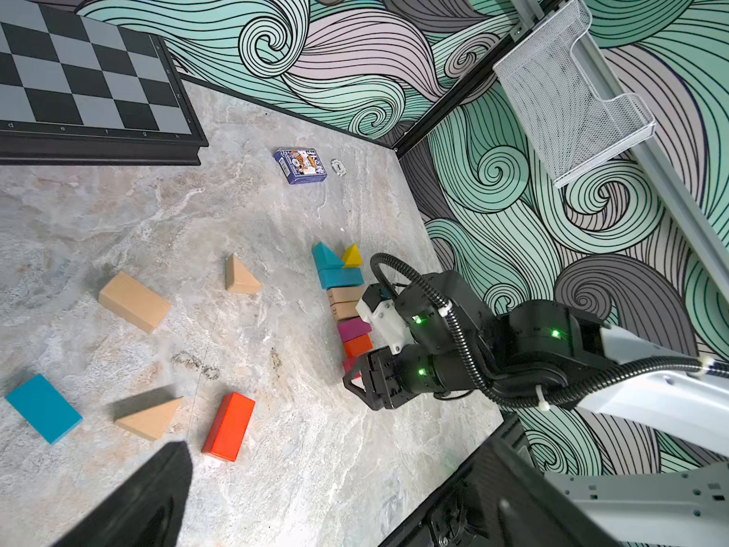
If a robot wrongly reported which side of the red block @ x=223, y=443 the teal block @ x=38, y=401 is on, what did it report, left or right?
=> right
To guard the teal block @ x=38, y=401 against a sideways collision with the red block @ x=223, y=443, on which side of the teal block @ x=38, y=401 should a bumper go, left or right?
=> right
